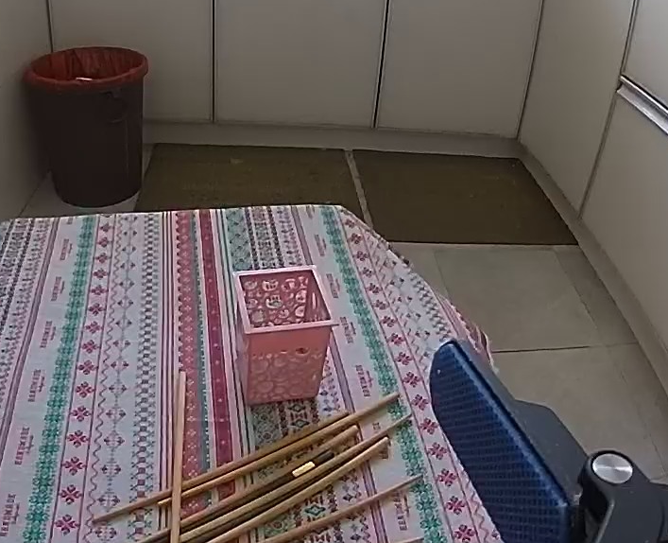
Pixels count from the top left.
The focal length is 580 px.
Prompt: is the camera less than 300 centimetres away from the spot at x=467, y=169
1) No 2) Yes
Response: 2

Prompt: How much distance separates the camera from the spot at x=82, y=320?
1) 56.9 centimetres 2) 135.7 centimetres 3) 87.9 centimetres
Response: 1

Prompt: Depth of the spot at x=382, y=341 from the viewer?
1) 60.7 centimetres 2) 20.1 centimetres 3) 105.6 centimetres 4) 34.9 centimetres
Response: 1

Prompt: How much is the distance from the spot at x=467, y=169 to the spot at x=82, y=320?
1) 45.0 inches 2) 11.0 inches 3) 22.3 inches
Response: 1

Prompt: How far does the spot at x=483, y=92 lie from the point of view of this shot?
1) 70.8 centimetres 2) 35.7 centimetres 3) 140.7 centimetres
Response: 3

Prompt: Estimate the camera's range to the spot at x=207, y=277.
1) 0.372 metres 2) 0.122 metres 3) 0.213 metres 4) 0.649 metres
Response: 4

